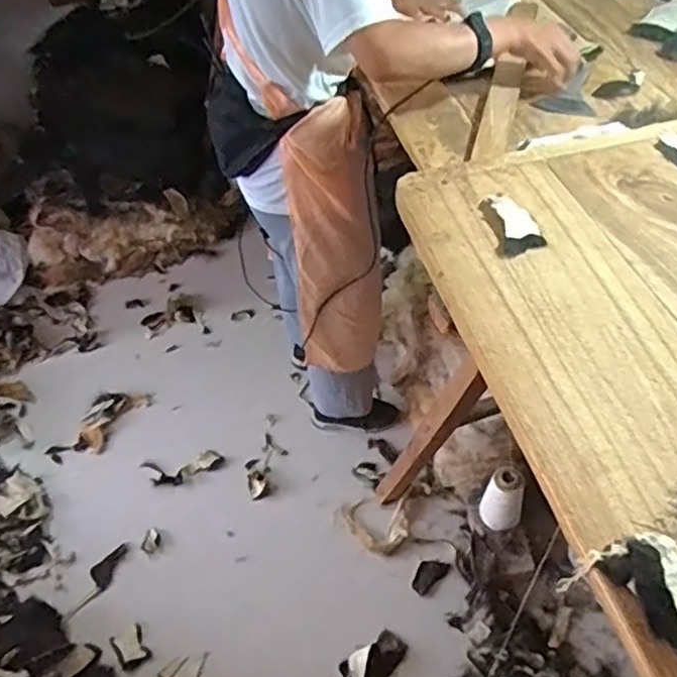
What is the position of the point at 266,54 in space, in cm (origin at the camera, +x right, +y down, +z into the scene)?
(-11.4, -45.3, 103.9)

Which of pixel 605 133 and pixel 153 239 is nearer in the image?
pixel 605 133

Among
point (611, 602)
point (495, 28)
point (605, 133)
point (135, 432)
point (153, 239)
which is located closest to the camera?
point (611, 602)

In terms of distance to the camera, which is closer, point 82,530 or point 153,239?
point 82,530

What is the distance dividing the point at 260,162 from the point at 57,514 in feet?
3.481

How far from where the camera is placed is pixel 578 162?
81.4 centimetres

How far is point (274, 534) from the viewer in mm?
1553

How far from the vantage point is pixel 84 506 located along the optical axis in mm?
1644

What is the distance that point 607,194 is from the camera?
30.22 inches

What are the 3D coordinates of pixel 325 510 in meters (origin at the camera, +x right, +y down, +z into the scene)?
(-0.032, 0.424, 1.584)

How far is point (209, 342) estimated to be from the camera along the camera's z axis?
2022mm

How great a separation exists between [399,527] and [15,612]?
87.1cm

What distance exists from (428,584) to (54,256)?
1.605 m

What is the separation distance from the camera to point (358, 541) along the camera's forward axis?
1518mm

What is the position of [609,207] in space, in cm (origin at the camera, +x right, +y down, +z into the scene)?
(31.9, -15.4, 75.2)

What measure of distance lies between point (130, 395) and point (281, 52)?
3.820 ft

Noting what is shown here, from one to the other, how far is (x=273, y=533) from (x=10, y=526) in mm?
650

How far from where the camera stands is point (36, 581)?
151.9cm

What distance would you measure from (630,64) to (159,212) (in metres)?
1.628

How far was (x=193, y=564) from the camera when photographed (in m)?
1.509

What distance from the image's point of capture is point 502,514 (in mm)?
1423

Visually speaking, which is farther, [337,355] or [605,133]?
[337,355]

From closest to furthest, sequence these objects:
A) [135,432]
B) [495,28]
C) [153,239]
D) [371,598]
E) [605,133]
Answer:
[605,133], [495,28], [371,598], [135,432], [153,239]
